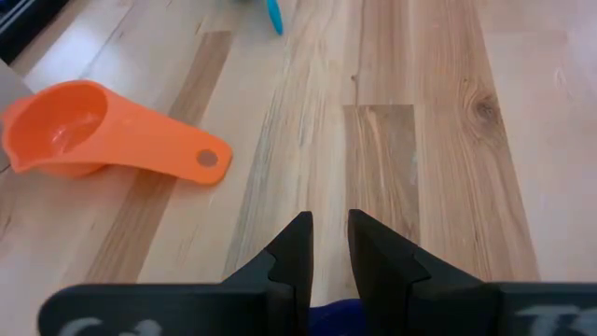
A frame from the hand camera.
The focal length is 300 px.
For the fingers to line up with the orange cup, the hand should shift 15.8 cm left.
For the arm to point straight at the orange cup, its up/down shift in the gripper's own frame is 1.4 cm up.
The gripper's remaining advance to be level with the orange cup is 9.7 cm.
